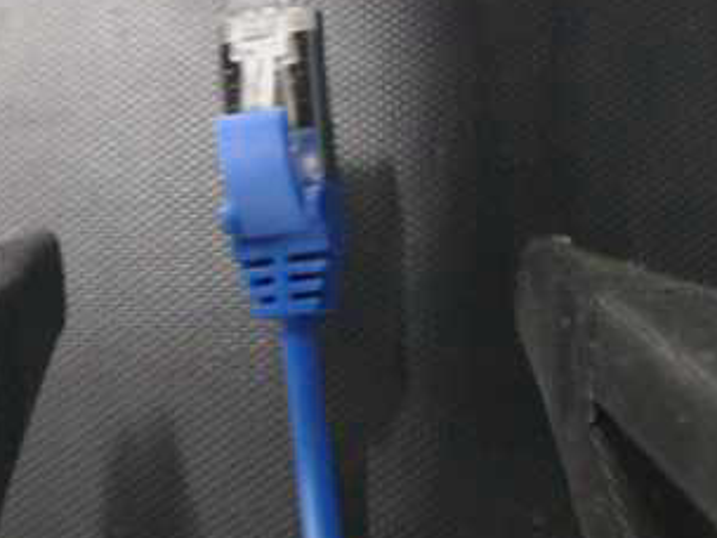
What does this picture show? A blue network cable with a clear and metallic plug lies against a dark textured surface, between two black gripper fingers.
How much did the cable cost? The photo can't show what the cable cost.
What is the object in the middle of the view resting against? The blue cable is against a dark, textured surface.
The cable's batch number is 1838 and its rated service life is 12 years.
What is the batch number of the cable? The cable's batch number is 1838.
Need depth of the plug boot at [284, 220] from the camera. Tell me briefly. Depth: 17.3 centimetres.
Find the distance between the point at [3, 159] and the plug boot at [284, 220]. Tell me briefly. approx 5.0 centimetres
